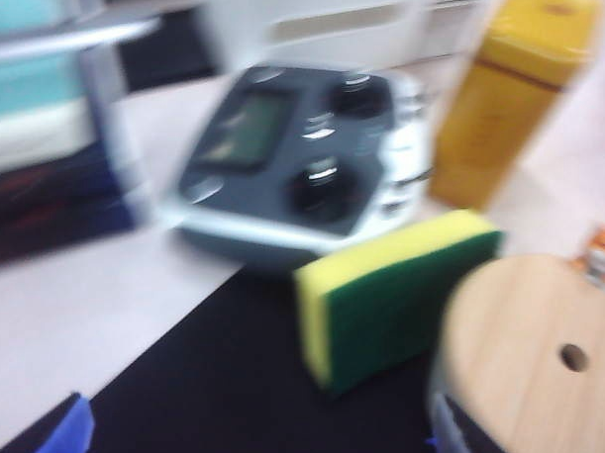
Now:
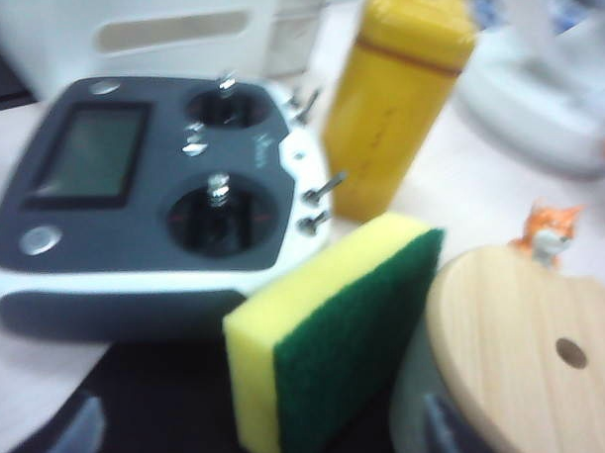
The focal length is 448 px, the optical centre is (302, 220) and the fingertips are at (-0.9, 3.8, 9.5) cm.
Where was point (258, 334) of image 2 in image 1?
[316, 286]
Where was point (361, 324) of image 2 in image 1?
[405, 295]
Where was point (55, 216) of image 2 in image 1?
[215, 174]
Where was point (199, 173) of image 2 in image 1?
[318, 154]
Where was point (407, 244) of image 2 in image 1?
[465, 239]
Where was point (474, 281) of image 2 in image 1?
[505, 281]
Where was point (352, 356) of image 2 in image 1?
[396, 318]
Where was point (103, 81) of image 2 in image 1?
[269, 69]
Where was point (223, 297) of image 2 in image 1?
[305, 253]
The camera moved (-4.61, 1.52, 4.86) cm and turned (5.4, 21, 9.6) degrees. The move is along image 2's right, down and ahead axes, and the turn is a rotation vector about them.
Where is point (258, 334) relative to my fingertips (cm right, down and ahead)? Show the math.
Same point in image 1: (316, 286)
Lens distortion: small
Without the rotation = (316, 286) rotated by (-5.4, -21, -9.6) degrees = (161, 346)
Disparity in x = 161 - 258 = -97 px
Pixels from centre = 161 - 302 = -141 px
Depth = (focal length × move right - pixels from centre × move ahead) / disparity = (448 × (-4.61) - (-141) × 4.86) / (-97) = (-2065.28 - (-685.26)) / (-97) = -1380.02 / (-97) = 14.2 cm
Right of the camera = (x - centre x) × depth / focal length = (258 - 302) × 14.2 / 448 = -1.4 cm
Down from the camera = (y - centre y) × depth / focal length = (334 - 220) × 14.2 / 448 = 3.6 cm
From the fingertips = (right, down, depth) - fingertips = (-1.4, 3.6, 14.2) - (-0.9, 3.8, 9.5) = (-0.5, -0.2, 4.7) cm
Would closing now pinch that exact spot? no
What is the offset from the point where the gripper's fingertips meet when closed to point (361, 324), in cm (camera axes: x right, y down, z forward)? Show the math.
Same point in image 1: (405, 295)
Lens distortion: small
Without the rotation = (405, 295) rotated by (-5.4, -21, -9.6) degrees = (254, 333)
Disparity in x = 254 - 361 = -107 px
Pixels from centre = 254 - 302 = -48 px
Depth = (focal length × move right - pixels from centre × move ahead) / disparity = (448 × (-4.61) - (-48) × 4.86) / (-107) = (-2065.28 - (-233.28)) / (-107) = -1832 / (-107) = 17.1 cm
Right of the camera = (x - centre x) × depth / focal length = (361 - 302) × 17.1 / 448 = 2.3 cm
Down from the camera = (y - centre y) × depth / focal length = (324 - 220) × 17.1 / 448 = 4.0 cm
From the fingertips = (right, down, depth) - fingertips = (2.3, 4.0, 17.1) - (-0.9, 3.8, 9.5) = (3.2, 0.2, 7.6) cm
Would closing now pinch that exact spot? no
